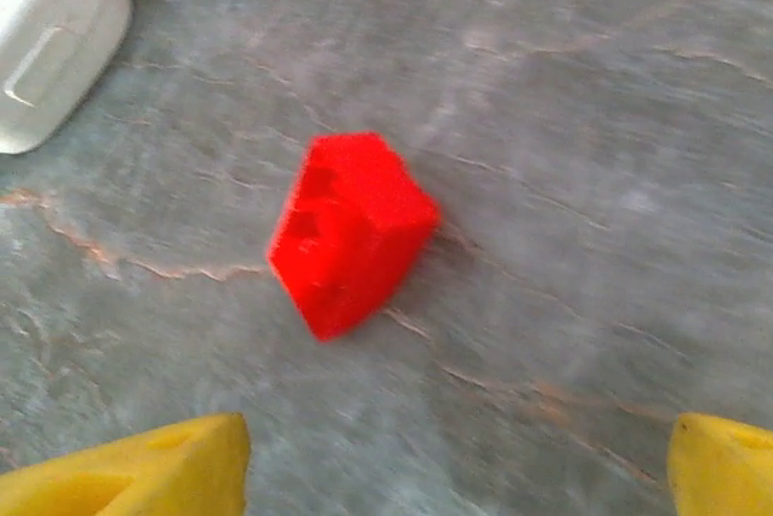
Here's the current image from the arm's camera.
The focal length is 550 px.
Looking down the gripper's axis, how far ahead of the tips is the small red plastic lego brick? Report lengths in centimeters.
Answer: Roughly 4.8 centimeters.
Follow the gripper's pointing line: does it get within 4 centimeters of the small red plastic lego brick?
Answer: Yes.
